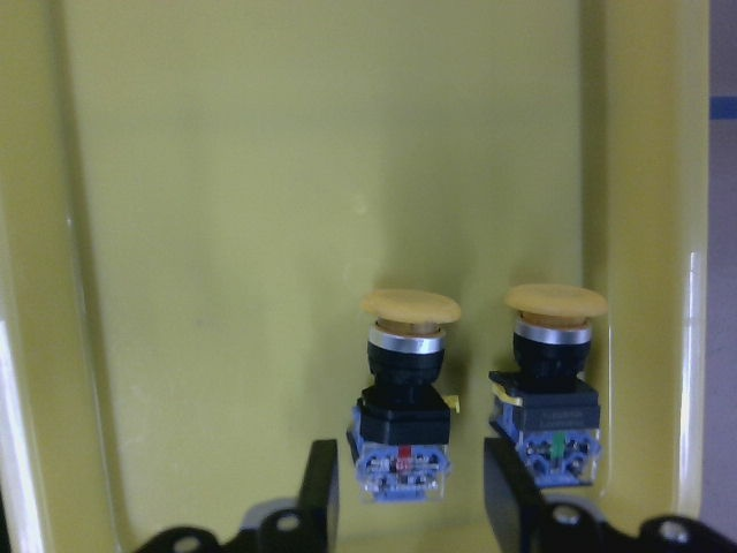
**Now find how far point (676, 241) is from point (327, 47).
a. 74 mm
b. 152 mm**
b

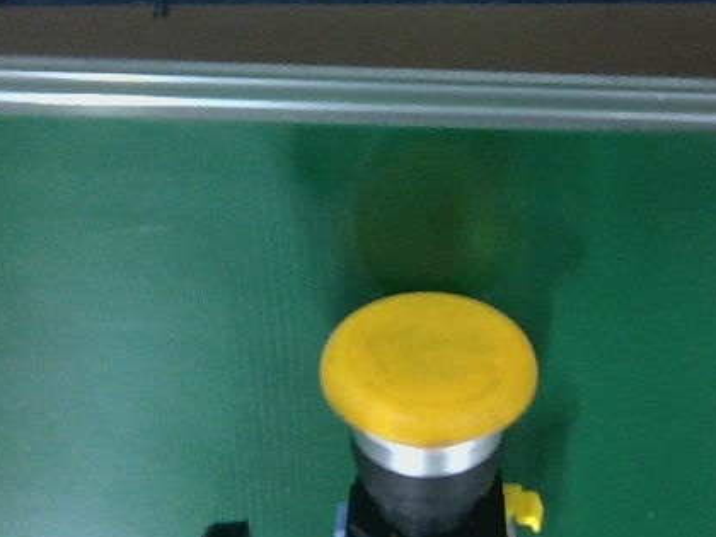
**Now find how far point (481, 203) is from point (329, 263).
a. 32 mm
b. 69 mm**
a

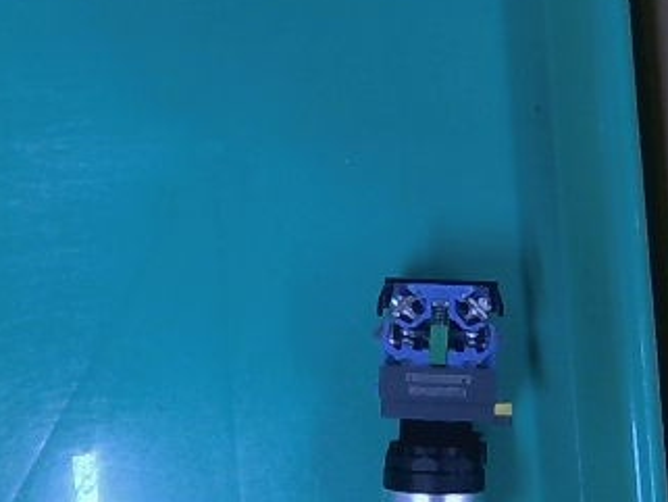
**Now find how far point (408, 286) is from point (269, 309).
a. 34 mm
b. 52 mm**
b

